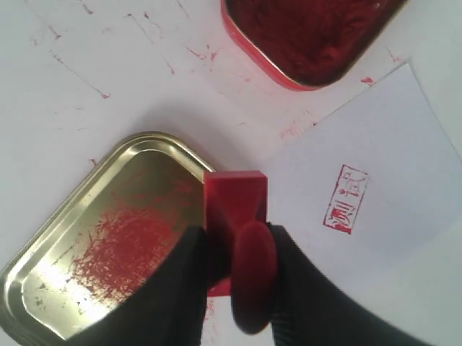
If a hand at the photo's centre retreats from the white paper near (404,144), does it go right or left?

left

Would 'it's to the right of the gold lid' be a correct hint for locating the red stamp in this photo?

yes

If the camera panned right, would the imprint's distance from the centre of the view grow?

no

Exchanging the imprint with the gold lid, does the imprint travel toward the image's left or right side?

left

